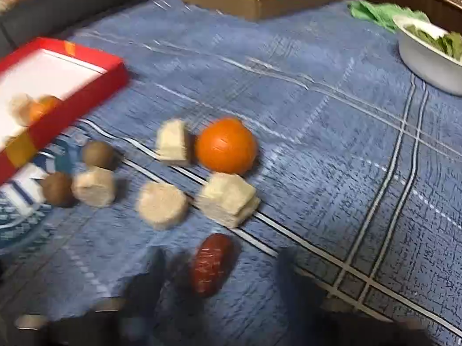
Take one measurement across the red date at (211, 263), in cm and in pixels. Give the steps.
Physical size ≈ 3.1 cm
Endpoints: (197, 293), (227, 234)
Apparent size = √((227 − 197)² + (293 − 234)²) = 66 px
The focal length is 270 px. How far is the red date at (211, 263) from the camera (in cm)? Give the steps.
Depth = focal length × physical size / apparent size = 270 × 3.1 / 66 = 12.7 cm
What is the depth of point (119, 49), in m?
0.31
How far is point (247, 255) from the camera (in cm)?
13.5
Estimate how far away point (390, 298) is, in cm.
11.1
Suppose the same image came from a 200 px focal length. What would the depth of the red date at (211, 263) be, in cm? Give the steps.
Depth = focal length × physical size / apparent size = 200 × 3.1 / 66 = 9.4 cm
